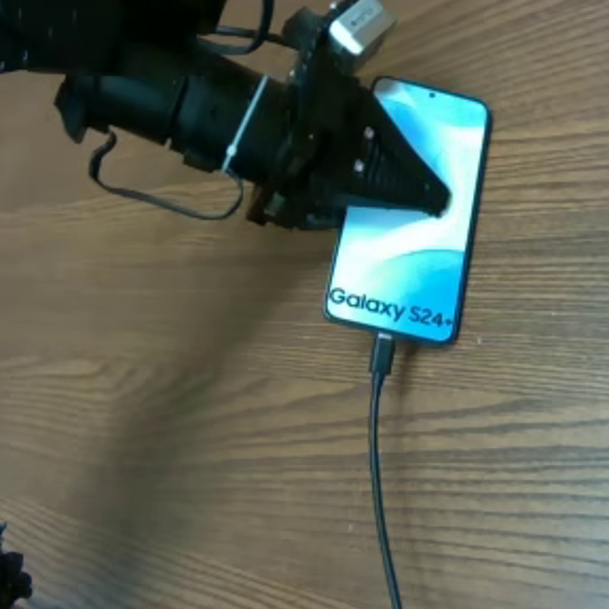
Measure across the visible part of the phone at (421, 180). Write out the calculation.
Actual size ~ 15.1 cm
Edge pixels: (387, 333), (441, 92)
Size in the image = sqrt((441 - 387)**2 + (333 - 92)**2) = 247 px
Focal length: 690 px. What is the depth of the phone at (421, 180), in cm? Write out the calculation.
Distance = focal length * actual size / size in the image = 690 * 15.1 / 247 = 42.2 cm
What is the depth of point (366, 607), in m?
0.361
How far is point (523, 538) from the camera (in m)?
0.327
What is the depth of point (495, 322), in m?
0.374
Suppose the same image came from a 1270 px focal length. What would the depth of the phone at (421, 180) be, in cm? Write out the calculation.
Distance = focal length * actual size / size in the image = 1270 * 15.1 / 247 = 77.6 cm
